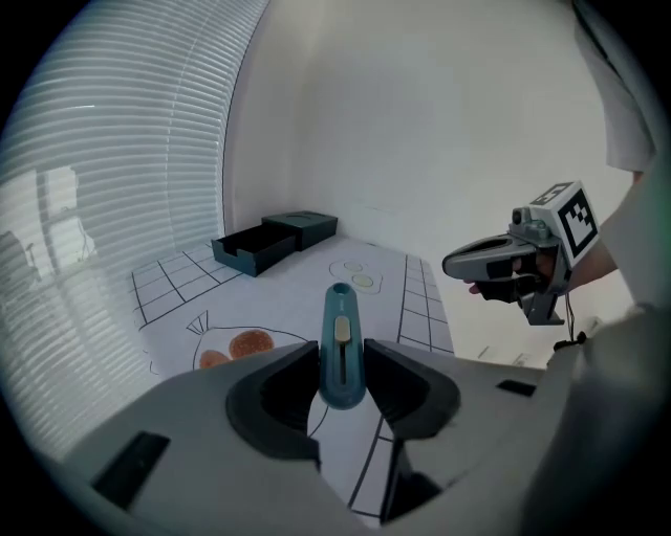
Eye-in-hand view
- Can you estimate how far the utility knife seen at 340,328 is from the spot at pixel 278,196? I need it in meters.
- My estimate is 0.60 m.
